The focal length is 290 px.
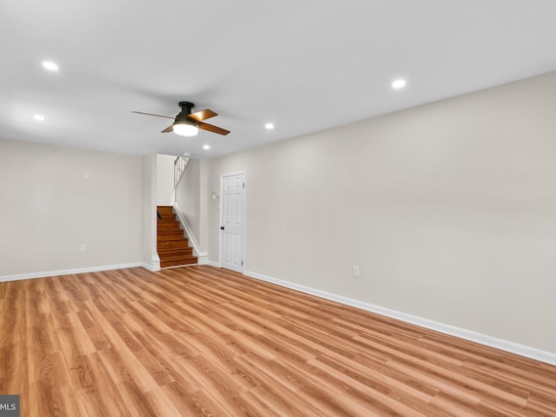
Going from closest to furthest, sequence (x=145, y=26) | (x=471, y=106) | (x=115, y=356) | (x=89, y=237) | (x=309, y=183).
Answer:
(x=145, y=26) → (x=115, y=356) → (x=471, y=106) → (x=309, y=183) → (x=89, y=237)

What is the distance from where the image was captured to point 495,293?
306cm

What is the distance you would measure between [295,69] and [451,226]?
7.83 ft

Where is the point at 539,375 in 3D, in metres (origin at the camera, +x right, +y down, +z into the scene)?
(2.17, 1.39, 2.54)

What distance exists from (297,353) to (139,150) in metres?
5.30

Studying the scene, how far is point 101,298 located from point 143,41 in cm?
375

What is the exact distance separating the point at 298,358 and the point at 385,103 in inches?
116

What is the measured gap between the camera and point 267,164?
566cm

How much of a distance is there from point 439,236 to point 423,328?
1.08 m

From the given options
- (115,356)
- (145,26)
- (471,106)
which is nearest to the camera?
(145,26)

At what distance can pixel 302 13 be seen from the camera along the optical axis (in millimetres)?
1936

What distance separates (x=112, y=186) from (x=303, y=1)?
19.7 ft

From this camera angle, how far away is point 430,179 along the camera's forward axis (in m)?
3.50

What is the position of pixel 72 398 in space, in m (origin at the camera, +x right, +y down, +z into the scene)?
(-1.44, 1.33, 1.98)

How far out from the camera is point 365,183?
13.5 feet

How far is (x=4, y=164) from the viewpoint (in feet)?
16.8

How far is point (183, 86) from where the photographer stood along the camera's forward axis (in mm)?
2977

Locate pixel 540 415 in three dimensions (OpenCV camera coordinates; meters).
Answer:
(1.76, 1.39, 2.05)

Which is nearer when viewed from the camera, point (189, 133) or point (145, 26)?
point (145, 26)

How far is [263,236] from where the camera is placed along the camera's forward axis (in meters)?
5.72

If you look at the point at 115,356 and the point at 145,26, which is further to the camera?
the point at 115,356

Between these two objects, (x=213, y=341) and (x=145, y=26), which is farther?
(x=213, y=341)

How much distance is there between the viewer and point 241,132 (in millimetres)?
4774
